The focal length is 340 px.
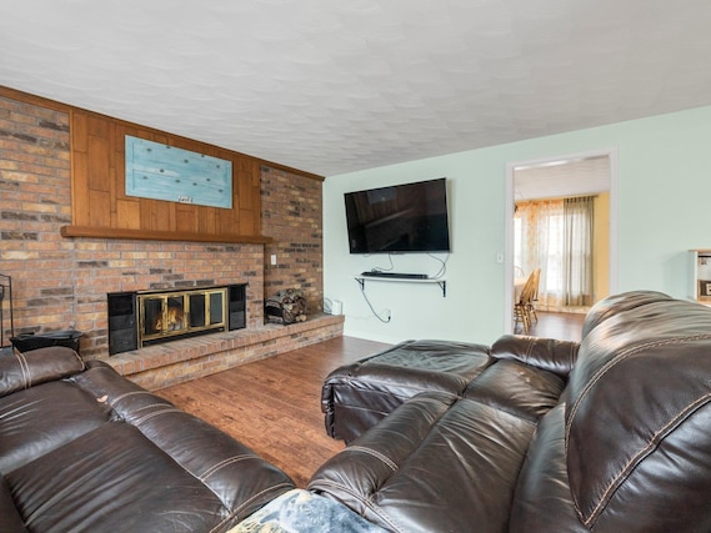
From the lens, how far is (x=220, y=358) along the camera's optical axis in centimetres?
333

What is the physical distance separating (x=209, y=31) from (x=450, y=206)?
9.44ft

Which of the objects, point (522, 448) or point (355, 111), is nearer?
point (522, 448)

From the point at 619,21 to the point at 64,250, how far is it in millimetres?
3966

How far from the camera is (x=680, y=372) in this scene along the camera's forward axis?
0.55 metres

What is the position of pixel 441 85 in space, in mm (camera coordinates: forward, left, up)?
(2363, -610, 1276)

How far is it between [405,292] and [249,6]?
3.38 meters

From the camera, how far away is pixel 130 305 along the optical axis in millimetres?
3050

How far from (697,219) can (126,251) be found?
15.9 ft

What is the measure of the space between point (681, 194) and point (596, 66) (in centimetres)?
150

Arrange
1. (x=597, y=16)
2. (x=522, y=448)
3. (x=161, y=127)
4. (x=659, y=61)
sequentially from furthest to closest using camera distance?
(x=161, y=127), (x=659, y=61), (x=597, y=16), (x=522, y=448)

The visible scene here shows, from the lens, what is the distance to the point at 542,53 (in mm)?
1981

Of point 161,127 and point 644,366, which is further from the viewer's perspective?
point 161,127

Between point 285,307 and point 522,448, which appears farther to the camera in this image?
point 285,307

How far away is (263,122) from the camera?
2978mm

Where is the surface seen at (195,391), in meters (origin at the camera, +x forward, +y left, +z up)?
(2.85, 1.34, -1.05)

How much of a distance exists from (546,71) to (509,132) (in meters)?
1.07

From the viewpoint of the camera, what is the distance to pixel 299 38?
1863mm

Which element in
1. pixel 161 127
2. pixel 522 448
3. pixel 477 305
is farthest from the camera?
pixel 477 305

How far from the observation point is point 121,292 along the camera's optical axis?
2.98 metres

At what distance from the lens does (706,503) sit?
488 millimetres

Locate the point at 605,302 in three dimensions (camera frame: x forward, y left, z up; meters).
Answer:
(1.60, -1.21, -0.18)

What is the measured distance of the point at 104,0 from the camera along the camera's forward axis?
160 centimetres
